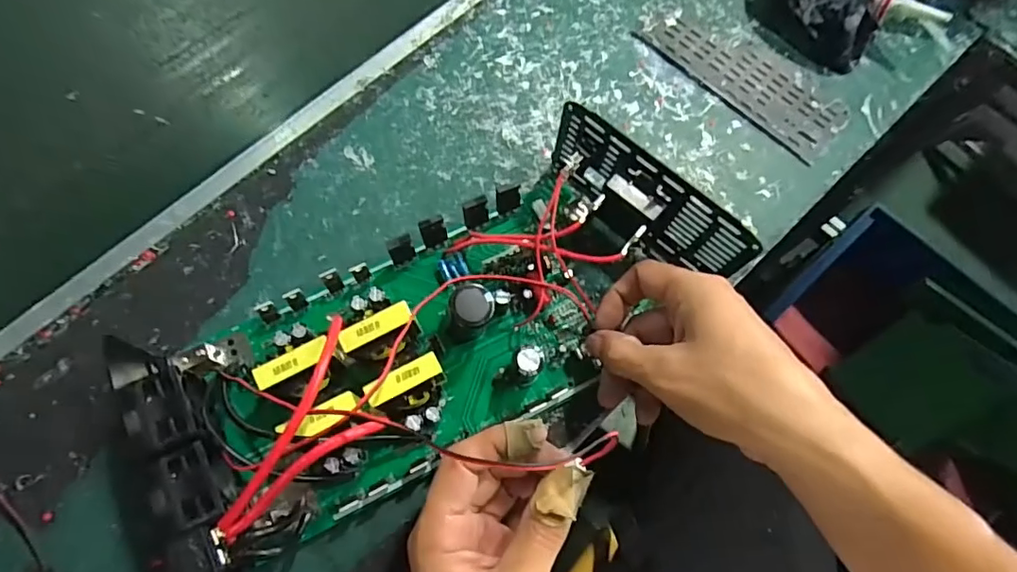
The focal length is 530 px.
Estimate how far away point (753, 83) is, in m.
0.376
